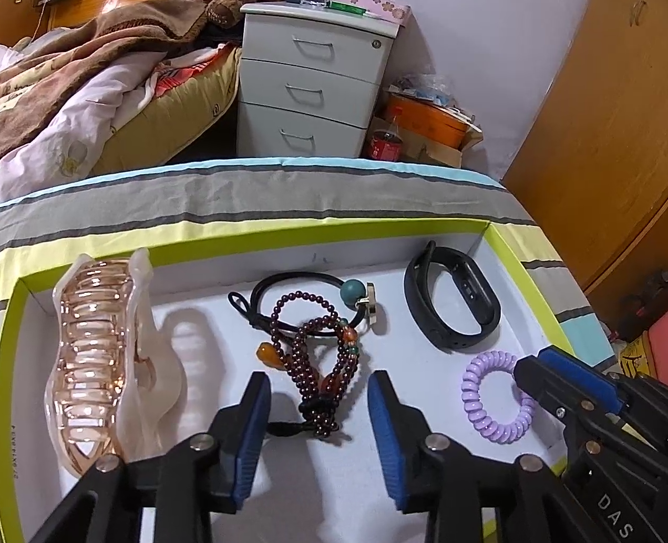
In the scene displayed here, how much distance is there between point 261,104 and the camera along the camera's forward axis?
2.693 ft

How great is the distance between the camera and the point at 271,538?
0.090m

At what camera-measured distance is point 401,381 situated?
14.6cm

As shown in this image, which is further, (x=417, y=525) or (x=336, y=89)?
(x=336, y=89)

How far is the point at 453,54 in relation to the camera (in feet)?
3.124

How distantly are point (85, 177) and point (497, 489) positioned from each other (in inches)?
23.72

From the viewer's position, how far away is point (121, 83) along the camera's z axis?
45.2 centimetres

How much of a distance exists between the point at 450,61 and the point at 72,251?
1.284m

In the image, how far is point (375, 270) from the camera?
185 millimetres

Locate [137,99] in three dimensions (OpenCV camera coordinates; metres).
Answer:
(-0.401, -0.372, 0.514)

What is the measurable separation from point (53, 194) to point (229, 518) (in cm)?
25.1

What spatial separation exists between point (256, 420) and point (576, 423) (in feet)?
0.387

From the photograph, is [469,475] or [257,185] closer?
[469,475]

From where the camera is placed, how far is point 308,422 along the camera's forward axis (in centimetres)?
11.5

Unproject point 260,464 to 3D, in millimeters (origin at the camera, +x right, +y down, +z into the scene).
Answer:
(-28, 75, 108)

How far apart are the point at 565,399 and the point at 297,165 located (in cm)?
23.0

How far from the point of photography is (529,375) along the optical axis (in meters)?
0.132

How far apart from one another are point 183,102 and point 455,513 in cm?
82.0

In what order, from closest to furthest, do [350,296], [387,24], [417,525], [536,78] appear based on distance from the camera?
[417,525] < [350,296] < [387,24] < [536,78]

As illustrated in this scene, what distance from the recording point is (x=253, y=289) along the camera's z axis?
0.158 metres

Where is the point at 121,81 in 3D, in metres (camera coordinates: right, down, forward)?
(-0.409, -0.390, 0.455)

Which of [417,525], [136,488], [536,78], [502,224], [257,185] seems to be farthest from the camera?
[536,78]

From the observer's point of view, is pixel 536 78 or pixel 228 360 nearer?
pixel 228 360
